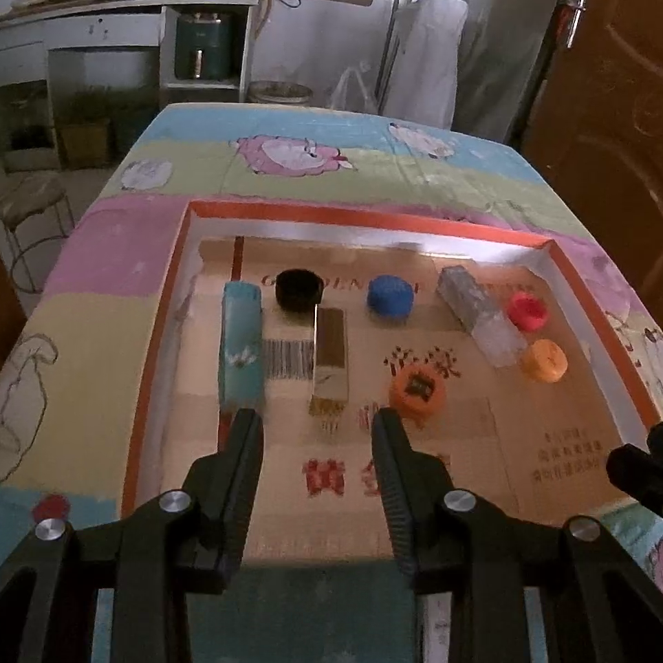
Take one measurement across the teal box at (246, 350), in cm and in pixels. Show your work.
True size ≈ 2.2 cm
Opposite edges: (219, 352), (262, 350)
Size in the image = √((262 − 219)² + (352 − 350)²) = 43 px
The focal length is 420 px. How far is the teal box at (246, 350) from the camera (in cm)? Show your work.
Depth = focal length × true size ÷ size in the image = 420 × 2.2 ÷ 43 = 21.5 cm
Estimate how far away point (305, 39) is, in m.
1.677
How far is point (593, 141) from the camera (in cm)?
74.3
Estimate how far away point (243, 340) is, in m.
0.222
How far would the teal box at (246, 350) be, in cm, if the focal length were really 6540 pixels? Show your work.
Depth = focal length × true size ÷ size in the image = 6540 × 2.2 ÷ 43 = 334.6 cm
